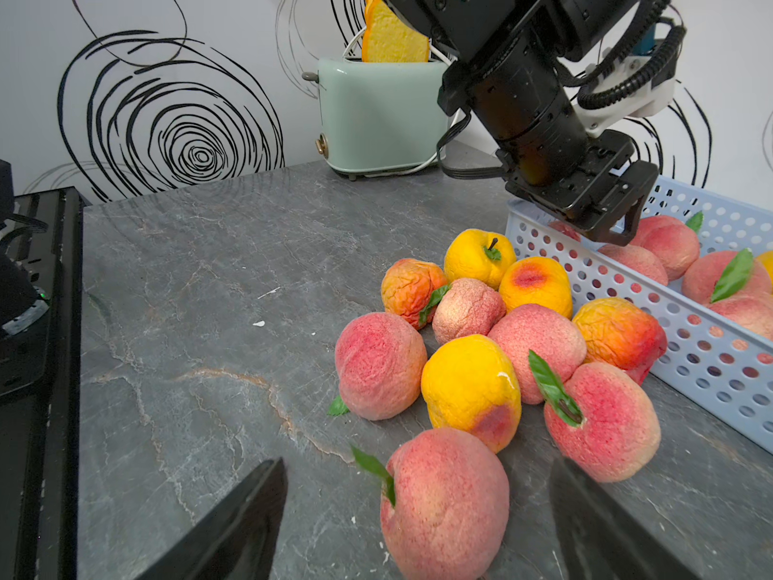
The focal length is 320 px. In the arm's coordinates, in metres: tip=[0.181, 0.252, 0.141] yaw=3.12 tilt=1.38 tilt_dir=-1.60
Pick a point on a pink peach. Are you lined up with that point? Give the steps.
Pink peach: pixel (446, 501)
Going straight down, the gripper lands at: (415, 569)
Gap right in the image ≈ 0.014 m
Gap up in the image ≈ 0.019 m
Image right, in the arm's axes = (cos(yaw), sin(yaw)) = (cos(3.12), sin(3.12)) = (-1.000, 0.022)
Image up, in the arm's axes = (-sin(yaw), cos(yaw)) = (-0.022, -1.000)
Move = gap right * image right + gap up * image up = 0.014 * (-1.000, 0.022) + 0.019 * (-0.022, -1.000) = (-0.014, -0.019) m
New position = tip + move = (0.181, 0.252) + (-0.014, -0.019) = (0.167, 0.233) m
Distance to move = sqrt((-0.014)^2 + (-0.019)^2) = 0.024 m
Lined up (within 0.02 m)? 0.024 >= 0.02, so no
